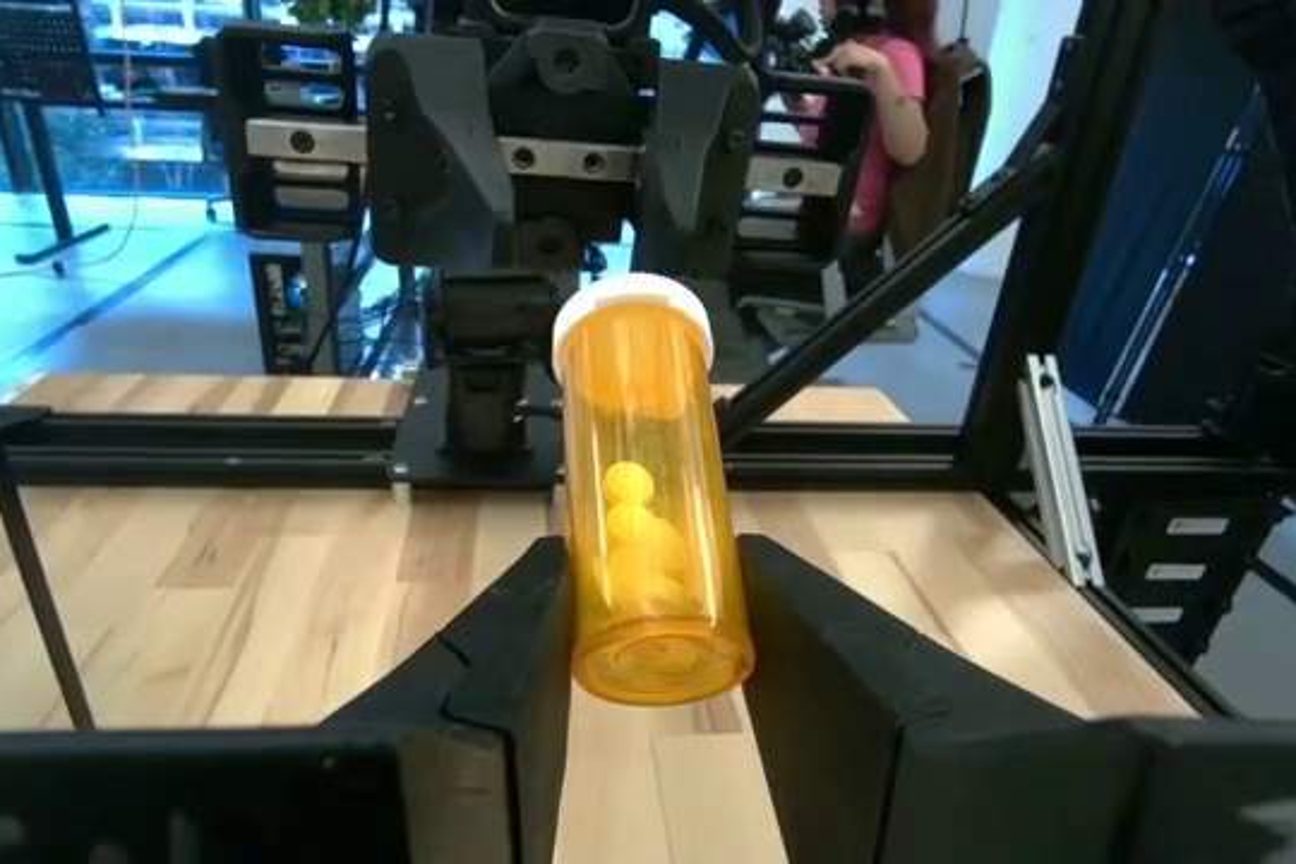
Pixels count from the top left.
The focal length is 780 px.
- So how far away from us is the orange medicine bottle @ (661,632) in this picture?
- 88 mm
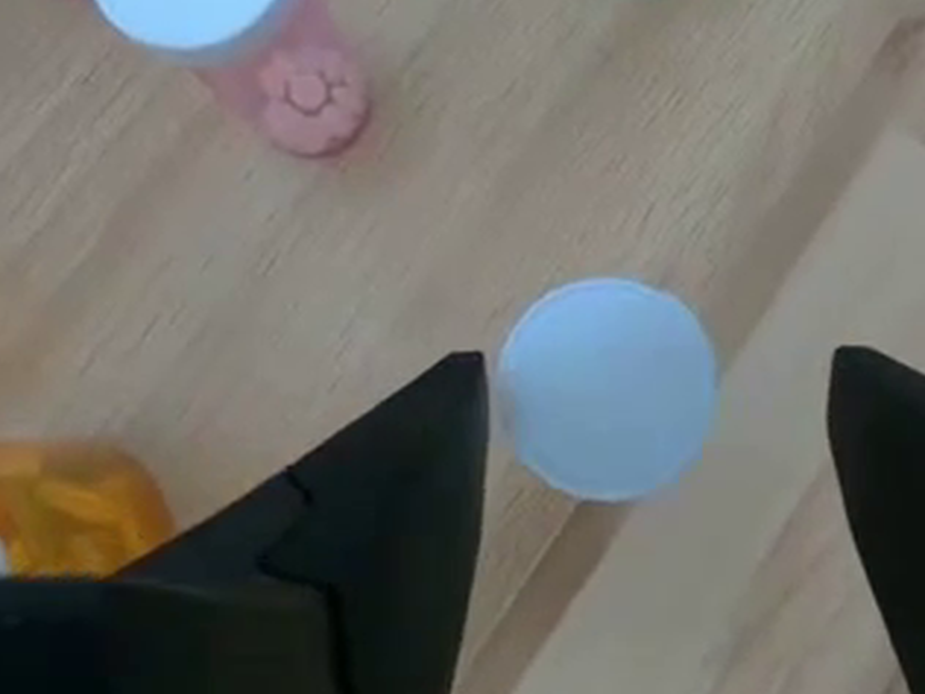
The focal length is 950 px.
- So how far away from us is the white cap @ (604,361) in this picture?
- 111 mm
